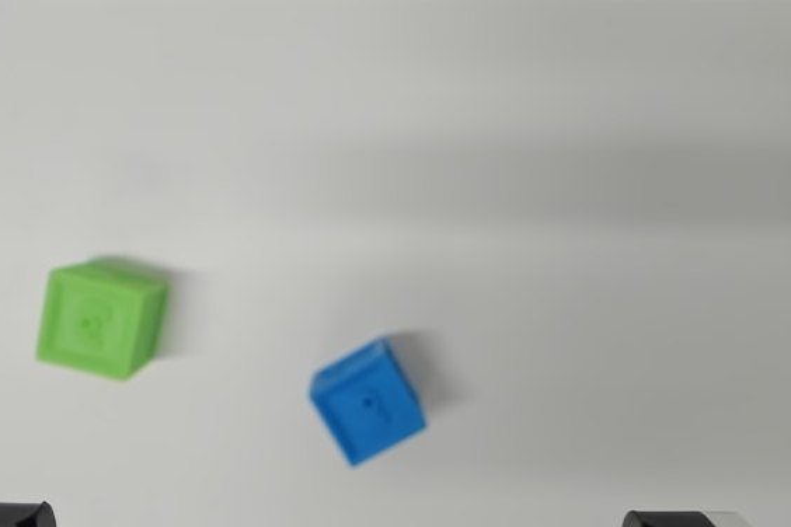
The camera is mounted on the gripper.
**Question:** If the camera pans steadily, which direction, left or right, makes the green cube near x=104, y=311 drop out of view soonest?
**Answer:** right

**Question:** Suppose a half-photo thumbnail must exclude the green cube near x=104, y=311. Which half, left or right, should it show?
**Answer:** right

